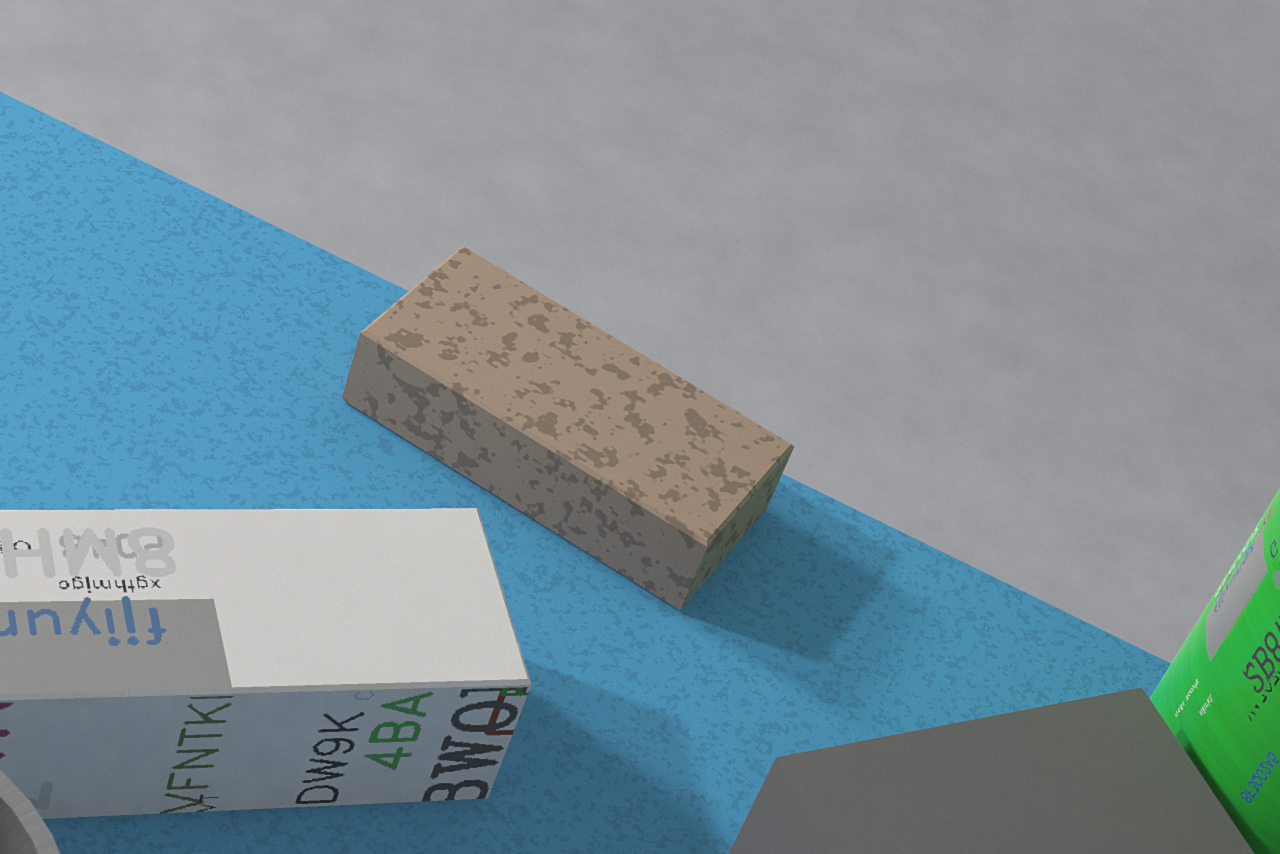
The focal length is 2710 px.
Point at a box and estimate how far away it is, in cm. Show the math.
Position in the image: (567, 424)
Edge pixels: (387, 310), (745, 533)
Span in the image = √((745 - 387)² + (533 - 310)²) = 422 px
True span ≈ 9.2 cm
Distance from the camera = focal length × true span / span in the image = 2710 × 9.2 / 422 = 59.1 cm
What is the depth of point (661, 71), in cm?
224.8
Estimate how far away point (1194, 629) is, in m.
0.533
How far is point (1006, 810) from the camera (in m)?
0.487
